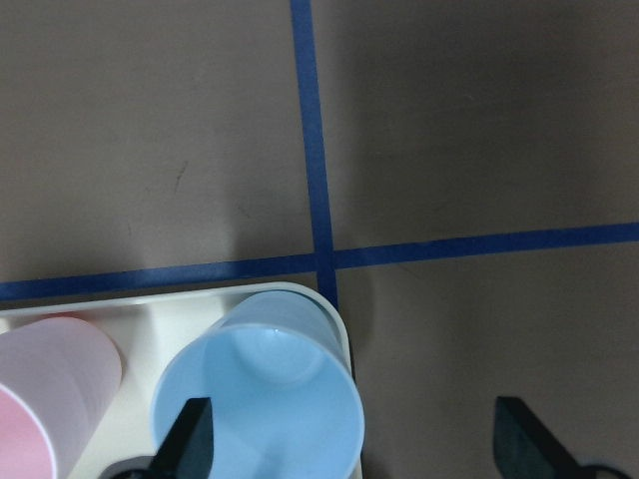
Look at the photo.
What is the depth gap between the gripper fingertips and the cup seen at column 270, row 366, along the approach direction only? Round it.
The cup seen at column 270, row 366 is 0.09 meters ahead.
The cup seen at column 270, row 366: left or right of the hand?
Left, I think.
